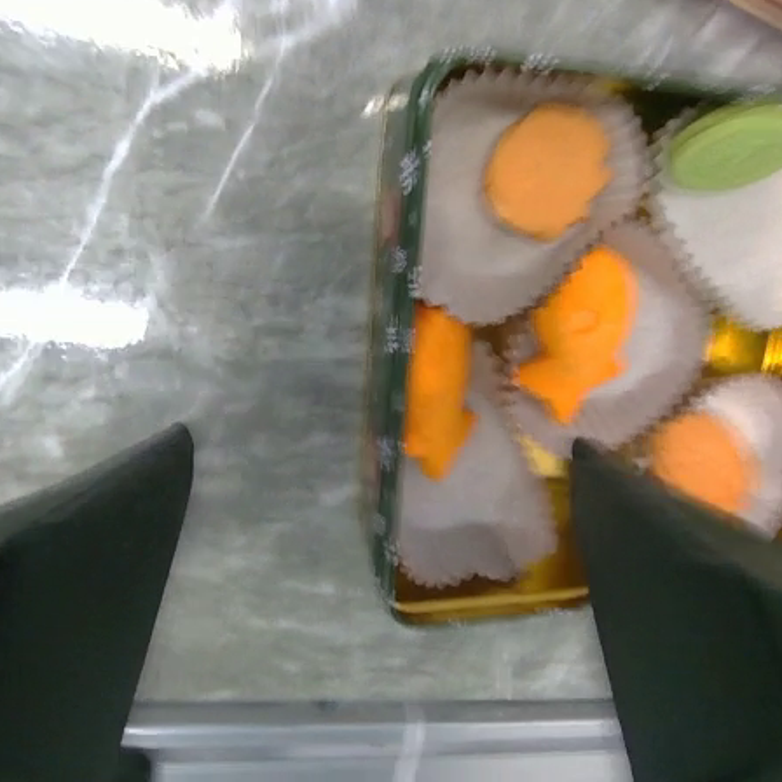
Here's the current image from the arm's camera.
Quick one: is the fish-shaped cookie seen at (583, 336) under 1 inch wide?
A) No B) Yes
A

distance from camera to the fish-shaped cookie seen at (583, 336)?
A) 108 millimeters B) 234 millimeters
B

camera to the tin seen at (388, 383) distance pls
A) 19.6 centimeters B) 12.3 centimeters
A

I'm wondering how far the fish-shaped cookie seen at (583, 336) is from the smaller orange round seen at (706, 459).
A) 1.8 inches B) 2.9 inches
B

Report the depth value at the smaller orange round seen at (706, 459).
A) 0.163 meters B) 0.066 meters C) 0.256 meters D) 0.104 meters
C

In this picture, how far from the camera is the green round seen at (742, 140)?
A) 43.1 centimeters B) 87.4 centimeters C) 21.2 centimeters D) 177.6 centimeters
C

